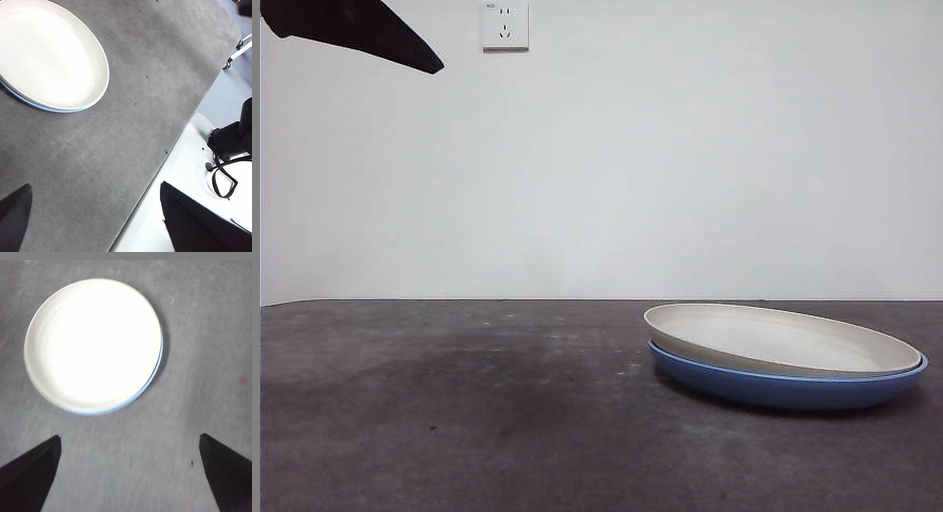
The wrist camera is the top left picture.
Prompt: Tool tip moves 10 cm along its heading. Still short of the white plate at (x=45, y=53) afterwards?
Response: Yes.

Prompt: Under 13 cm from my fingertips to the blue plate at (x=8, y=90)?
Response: No.

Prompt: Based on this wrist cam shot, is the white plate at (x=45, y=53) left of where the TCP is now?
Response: Yes.

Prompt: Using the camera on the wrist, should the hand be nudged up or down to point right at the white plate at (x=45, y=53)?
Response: Up.

